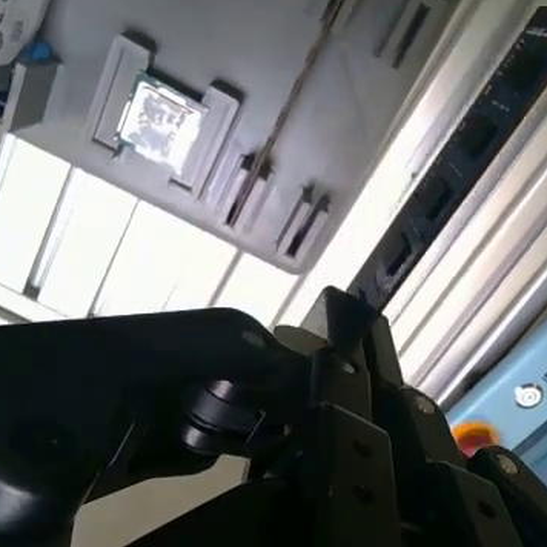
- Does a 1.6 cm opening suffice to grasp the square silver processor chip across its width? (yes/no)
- no
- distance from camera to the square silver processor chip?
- about 30.2 cm
